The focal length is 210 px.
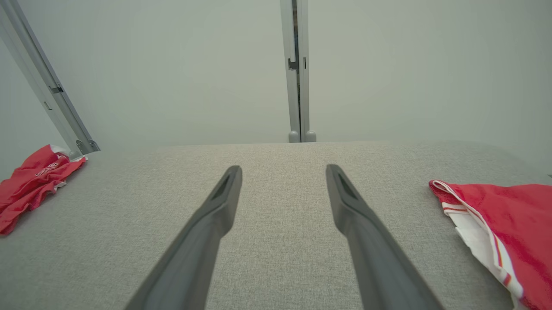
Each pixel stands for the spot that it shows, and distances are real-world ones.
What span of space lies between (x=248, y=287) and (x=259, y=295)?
1.4cm

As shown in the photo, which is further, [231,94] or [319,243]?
[231,94]

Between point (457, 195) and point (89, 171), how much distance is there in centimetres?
67.2

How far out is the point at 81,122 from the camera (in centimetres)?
95.2

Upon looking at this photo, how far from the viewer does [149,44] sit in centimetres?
73.5

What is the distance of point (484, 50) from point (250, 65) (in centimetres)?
70.3

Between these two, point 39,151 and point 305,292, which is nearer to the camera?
point 305,292

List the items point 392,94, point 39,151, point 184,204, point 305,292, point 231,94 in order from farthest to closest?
point 231,94 > point 392,94 > point 39,151 > point 184,204 > point 305,292

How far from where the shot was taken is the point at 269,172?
1.244ft

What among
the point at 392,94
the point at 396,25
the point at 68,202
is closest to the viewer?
the point at 68,202

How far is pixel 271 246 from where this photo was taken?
0.823ft

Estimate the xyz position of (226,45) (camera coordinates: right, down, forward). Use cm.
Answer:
(-16.5, -36.4, 70.6)

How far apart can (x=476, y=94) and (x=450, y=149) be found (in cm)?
41.8

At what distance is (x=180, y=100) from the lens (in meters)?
0.83

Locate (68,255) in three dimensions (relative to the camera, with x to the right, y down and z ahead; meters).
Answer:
(-0.277, 0.135, 0.270)

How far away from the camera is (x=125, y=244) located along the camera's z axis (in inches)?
10.86

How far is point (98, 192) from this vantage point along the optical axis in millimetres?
383

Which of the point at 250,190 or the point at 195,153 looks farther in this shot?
the point at 195,153

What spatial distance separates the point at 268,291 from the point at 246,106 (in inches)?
27.01

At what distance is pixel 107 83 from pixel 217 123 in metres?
0.47

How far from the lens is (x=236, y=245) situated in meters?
0.26

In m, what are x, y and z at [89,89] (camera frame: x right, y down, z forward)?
(-0.774, -0.271, 0.858)

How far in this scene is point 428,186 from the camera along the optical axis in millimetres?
314
